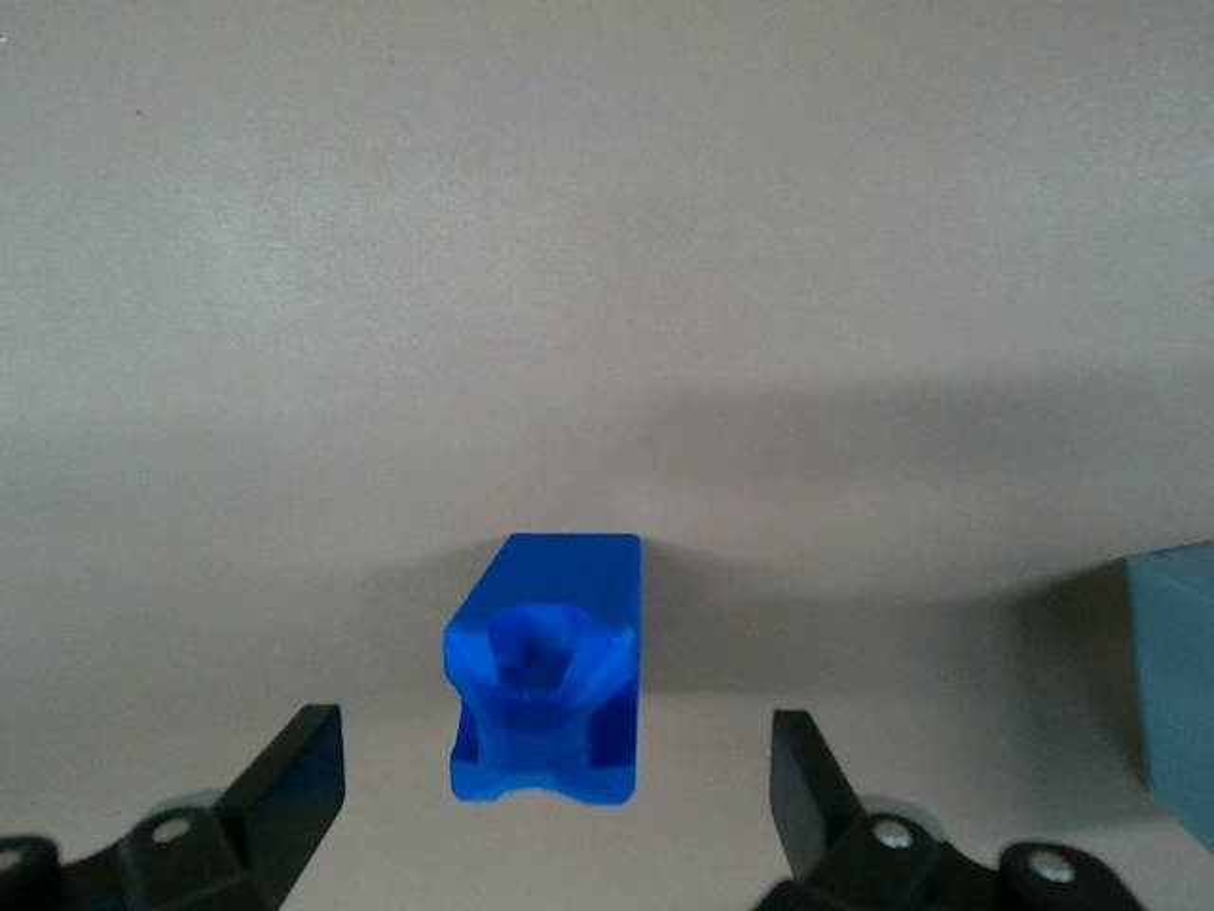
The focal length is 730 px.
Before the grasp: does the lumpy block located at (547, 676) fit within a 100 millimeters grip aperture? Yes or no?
yes
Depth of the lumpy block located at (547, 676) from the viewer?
About 16.9 centimeters.
